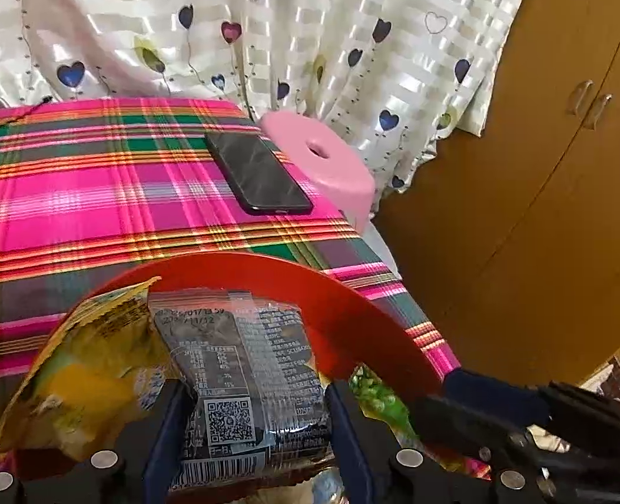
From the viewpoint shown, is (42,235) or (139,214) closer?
(42,235)

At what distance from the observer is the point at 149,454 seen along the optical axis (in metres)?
0.068

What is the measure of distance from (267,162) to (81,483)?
0.386m

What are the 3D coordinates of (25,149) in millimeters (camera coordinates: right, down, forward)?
(-300, -125, 293)

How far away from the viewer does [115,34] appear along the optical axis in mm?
406

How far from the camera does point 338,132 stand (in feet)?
2.758

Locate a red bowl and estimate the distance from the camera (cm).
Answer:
(314, 285), 22.3 cm

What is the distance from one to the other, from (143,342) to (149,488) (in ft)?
0.277

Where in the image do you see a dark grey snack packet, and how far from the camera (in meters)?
[249, 368], 0.110 meters

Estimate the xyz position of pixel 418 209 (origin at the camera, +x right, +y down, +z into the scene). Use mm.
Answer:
(315, -127, 1014)

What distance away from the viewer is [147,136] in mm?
386

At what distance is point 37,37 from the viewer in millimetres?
364

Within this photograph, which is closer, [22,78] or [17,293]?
[17,293]

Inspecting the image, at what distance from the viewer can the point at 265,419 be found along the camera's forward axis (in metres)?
0.096

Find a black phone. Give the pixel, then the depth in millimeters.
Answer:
[258, 173], 380 millimeters

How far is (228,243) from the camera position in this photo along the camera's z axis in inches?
11.54

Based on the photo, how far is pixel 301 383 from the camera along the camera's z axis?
111mm

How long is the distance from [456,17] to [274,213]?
2.191 ft

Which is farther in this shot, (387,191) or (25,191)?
(387,191)

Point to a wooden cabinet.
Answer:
(579,138)
